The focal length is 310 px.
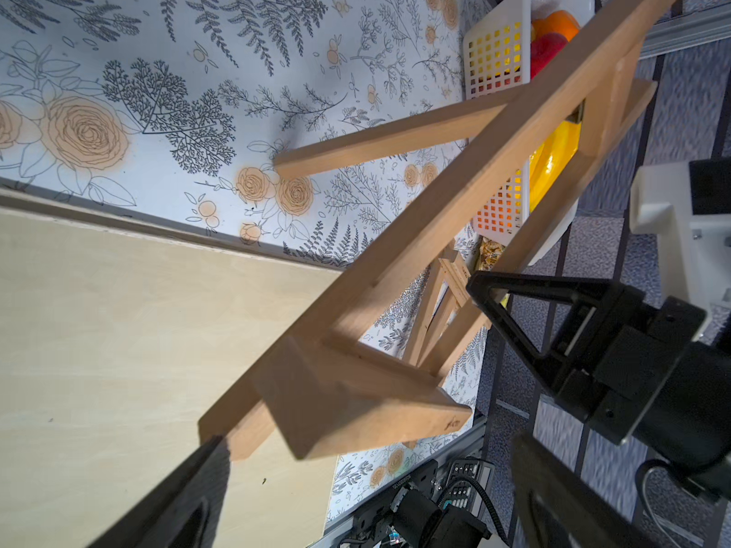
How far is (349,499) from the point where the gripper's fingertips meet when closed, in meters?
0.404

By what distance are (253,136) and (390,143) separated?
0.411ft

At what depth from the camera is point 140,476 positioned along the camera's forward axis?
22.6 cm

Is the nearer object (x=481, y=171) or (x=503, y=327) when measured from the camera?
(x=481, y=171)

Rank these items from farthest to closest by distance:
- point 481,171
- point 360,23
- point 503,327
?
1. point 360,23
2. point 503,327
3. point 481,171

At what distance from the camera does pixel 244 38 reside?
0.241m

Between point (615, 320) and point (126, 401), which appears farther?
point (126, 401)

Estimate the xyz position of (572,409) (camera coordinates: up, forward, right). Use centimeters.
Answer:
(-6.3, 15.3, 10.3)

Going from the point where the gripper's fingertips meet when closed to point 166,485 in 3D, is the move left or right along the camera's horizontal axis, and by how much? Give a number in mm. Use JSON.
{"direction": "left", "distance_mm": 49}

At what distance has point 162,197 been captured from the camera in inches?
8.72

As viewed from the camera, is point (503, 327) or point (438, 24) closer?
point (503, 327)

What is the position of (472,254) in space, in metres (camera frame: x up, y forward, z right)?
(0.033, 0.549, 0.190)

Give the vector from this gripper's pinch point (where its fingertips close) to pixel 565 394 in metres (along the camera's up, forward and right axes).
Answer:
(-0.007, 0.059, 0.100)

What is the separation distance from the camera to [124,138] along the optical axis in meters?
0.201

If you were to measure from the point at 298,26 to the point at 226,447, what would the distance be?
306 mm

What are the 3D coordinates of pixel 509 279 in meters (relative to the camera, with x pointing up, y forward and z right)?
(-0.003, 0.197, 0.092)

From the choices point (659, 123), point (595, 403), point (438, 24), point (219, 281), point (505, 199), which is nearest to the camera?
point (595, 403)

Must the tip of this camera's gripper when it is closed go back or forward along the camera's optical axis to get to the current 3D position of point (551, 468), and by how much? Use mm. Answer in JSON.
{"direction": "back", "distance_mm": 21}

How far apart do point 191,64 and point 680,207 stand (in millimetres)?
315

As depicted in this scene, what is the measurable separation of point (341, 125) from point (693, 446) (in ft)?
1.074

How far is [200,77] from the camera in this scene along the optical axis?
0.226 meters

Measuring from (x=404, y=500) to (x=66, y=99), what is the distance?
57.4cm

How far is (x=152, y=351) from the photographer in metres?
0.218

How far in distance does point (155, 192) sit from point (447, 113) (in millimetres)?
204

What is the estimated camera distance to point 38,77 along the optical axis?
172 millimetres

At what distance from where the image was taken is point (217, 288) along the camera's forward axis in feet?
0.795

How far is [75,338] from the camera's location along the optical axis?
0.189m
